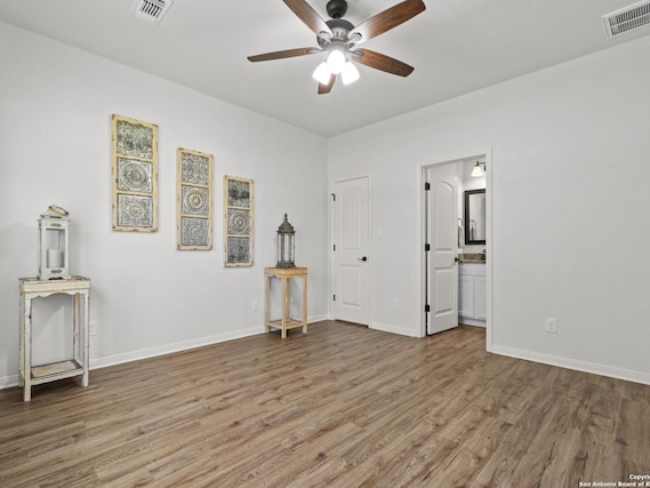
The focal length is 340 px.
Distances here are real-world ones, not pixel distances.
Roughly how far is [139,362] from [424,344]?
115 inches

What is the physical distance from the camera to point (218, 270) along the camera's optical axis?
151 inches

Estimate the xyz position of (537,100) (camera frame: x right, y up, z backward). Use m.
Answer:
(2.02, 1.37, -3.35)

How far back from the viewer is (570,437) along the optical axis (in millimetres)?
1988

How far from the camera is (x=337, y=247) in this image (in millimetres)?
5105

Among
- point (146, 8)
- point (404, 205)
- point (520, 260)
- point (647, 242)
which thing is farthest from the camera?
point (404, 205)

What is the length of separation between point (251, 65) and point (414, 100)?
1.87 meters

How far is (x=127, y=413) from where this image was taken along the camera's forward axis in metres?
2.16

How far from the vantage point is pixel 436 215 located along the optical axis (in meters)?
4.42

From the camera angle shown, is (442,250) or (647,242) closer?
(647,242)

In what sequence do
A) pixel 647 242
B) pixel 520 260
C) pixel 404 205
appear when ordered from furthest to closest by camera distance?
pixel 404 205
pixel 520 260
pixel 647 242

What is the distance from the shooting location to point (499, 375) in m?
2.95

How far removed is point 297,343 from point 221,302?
98cm

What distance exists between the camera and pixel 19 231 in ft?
8.43

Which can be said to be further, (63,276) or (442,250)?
(442,250)

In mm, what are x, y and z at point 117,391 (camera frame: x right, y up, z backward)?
(-1542, -1091, -2478)

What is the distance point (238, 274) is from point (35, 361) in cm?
197

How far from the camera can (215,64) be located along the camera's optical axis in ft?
10.3

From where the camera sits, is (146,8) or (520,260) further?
(520,260)

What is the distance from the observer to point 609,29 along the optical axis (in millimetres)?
2707

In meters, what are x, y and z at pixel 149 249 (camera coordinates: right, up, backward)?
(-1.73, -0.06, -3.30)

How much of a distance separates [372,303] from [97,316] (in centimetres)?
315

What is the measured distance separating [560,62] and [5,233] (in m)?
4.87
